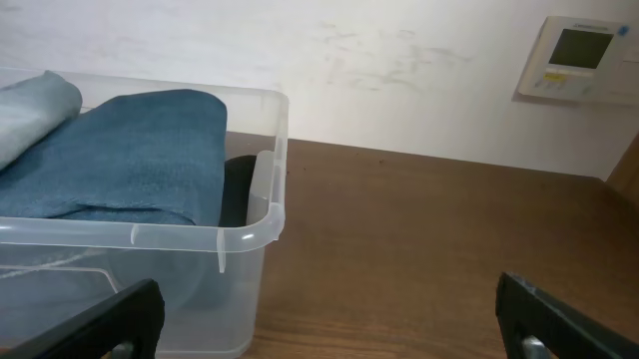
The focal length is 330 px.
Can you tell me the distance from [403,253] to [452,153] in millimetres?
323

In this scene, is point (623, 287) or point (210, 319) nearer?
point (210, 319)

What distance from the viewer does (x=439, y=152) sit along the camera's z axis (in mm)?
622

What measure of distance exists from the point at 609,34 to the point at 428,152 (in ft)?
1.025

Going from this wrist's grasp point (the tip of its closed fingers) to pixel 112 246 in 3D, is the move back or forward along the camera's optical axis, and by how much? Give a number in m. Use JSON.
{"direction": "forward", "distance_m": 0.064}

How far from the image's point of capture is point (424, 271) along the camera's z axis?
1.167ft

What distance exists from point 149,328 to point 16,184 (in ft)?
0.761

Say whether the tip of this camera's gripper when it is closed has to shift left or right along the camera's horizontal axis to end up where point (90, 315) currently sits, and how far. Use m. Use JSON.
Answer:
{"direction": "left", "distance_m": 0.050}

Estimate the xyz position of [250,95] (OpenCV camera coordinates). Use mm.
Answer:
(-85, -107, 416)

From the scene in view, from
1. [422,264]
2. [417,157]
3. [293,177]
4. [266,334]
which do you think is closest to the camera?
[266,334]

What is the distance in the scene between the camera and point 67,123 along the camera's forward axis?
0.330 meters

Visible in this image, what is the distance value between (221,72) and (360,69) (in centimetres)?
24.5

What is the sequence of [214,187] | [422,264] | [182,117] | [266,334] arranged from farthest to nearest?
[422,264] → [182,117] → [266,334] → [214,187]

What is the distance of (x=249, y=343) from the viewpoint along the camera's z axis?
10.11 inches

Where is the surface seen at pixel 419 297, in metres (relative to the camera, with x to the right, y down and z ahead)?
(0.103, 0.119, 0.322)

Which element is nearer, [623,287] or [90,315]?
[90,315]

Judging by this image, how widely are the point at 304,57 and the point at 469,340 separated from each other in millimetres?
466

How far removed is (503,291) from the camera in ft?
0.295

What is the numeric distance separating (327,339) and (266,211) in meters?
0.144

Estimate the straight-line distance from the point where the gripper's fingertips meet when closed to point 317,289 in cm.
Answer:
23.3

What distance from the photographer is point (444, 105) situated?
0.573m

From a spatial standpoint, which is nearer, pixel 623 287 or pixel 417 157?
pixel 623 287

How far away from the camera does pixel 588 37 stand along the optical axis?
1.600 feet

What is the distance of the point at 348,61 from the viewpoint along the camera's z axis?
54.7 cm

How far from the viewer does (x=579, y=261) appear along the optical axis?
404 millimetres

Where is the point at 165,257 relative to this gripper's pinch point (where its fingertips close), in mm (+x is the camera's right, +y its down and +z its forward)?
(-82, 9, 81)

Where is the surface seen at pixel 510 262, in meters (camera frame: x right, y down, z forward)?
(0.233, 0.101, 0.385)
